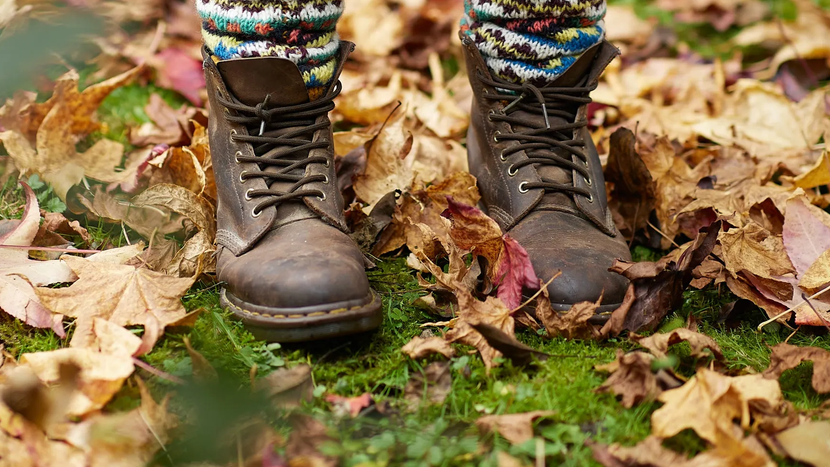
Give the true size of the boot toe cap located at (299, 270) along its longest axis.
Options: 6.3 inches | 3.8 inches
3.8 inches
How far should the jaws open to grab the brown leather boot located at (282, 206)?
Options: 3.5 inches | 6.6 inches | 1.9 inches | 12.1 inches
3.5 inches
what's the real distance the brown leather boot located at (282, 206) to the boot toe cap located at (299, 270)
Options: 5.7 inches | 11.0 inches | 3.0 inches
3.0 inches
